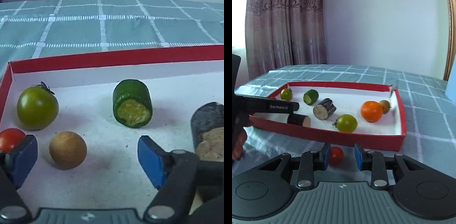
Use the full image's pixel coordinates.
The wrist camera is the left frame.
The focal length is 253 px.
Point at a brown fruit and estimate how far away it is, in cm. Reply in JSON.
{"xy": [68, 150], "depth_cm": 16.3}
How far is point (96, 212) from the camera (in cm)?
6.2
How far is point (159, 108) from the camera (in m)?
0.228
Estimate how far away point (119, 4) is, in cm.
53.4
